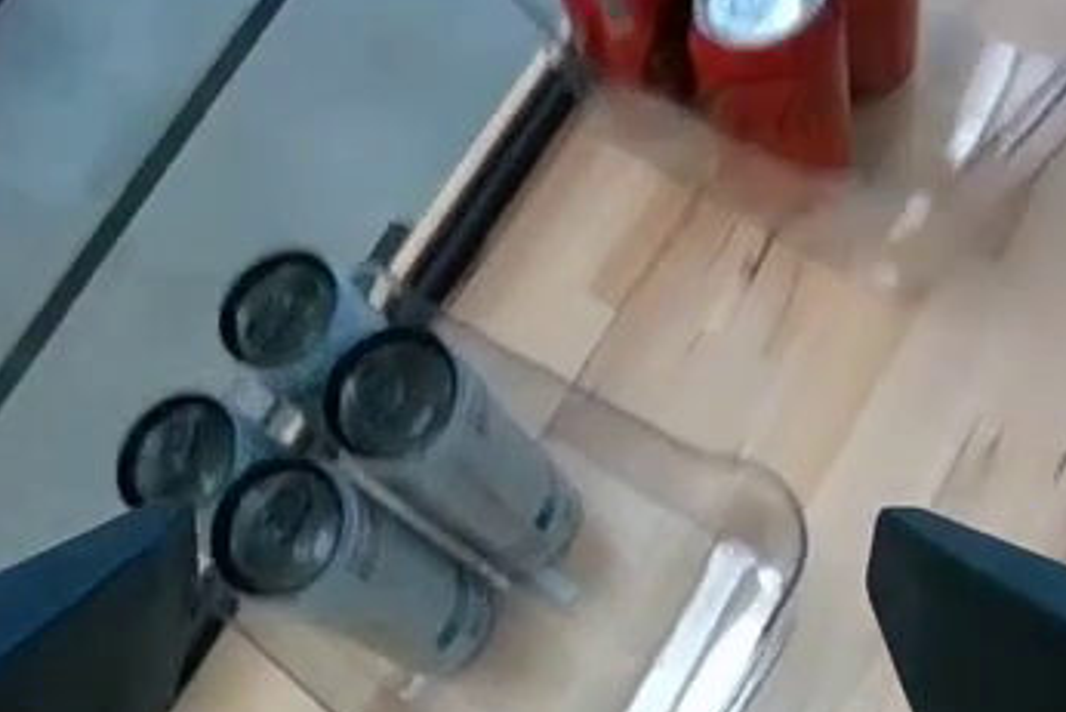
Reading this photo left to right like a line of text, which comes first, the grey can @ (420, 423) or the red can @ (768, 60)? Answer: The grey can.
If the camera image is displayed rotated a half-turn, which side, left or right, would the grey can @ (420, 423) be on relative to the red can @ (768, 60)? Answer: Right.
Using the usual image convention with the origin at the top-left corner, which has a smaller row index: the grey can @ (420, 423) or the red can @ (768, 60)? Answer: The red can.
